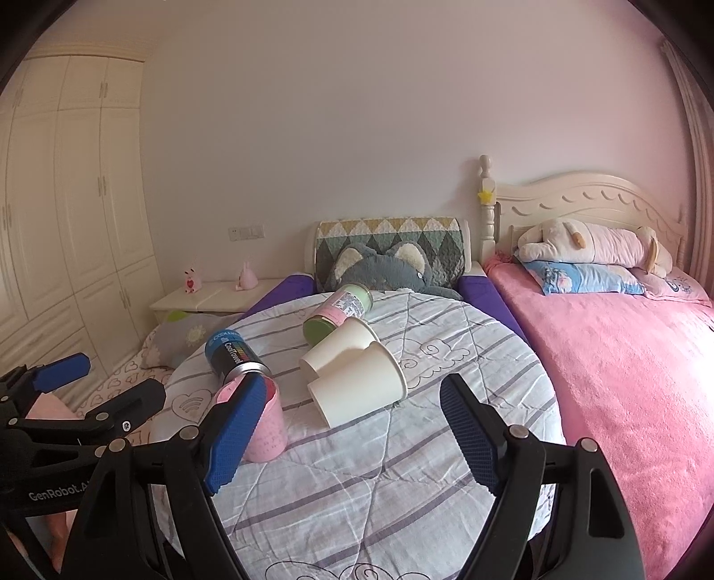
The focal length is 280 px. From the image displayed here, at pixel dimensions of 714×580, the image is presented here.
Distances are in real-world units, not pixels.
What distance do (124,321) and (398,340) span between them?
6.655ft

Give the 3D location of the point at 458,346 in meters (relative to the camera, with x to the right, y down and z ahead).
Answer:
(0.158, 0.060, 0.389)

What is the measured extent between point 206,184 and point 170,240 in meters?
0.55

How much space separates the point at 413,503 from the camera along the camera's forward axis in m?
0.18

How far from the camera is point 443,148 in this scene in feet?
3.63

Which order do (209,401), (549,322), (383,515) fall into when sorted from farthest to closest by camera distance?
(549,322), (209,401), (383,515)

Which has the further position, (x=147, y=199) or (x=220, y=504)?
(x=147, y=199)

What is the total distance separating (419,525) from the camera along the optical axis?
158 mm

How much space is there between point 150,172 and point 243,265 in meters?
1.13

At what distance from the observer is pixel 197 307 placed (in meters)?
1.34

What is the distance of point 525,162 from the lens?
1.02 m

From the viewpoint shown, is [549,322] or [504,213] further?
[504,213]

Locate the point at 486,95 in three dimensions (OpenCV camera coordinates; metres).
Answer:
(0.652, -1.021, 0.923)

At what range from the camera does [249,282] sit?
1.47 m

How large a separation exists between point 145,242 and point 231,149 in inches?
41.18

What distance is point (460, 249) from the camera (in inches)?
43.39

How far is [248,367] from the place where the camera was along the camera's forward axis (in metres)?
0.29

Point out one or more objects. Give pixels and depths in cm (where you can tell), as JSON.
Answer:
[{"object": "pink bed", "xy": [625, 357]}, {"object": "pink cup", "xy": [268, 424], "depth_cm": 22.1}]
